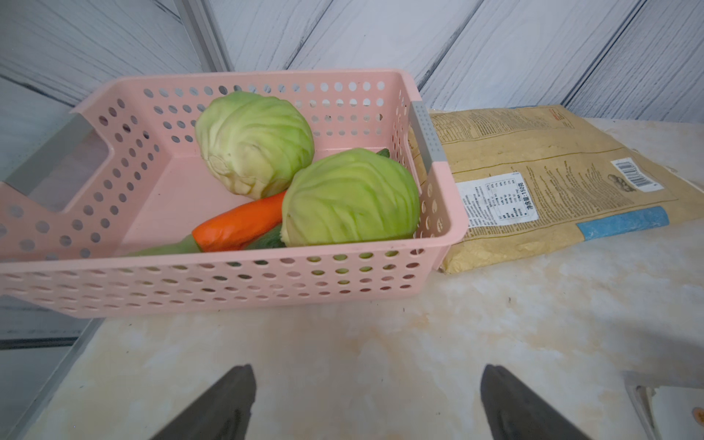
How far must the fingertips go to be at the carrot @ (x=240, y=224)? No need to be exact.
6 inches.
Looking at the image, how far left or right of the fingertips is the blue strip @ (x=623, y=222)? No need to be exact.
9 inches right.
Relative to the gripper, how far over to the left or right is the pink basket @ (x=228, y=283)? No need to be exact.
3 inches left.
I need the approach-axis distance from the fingertips to the blue strip @ (x=623, y=222). No need to be exact.
5 inches.
how far ahead along the gripper direction is the pink basket @ (x=228, y=283)
No need to be exact.
2 inches.
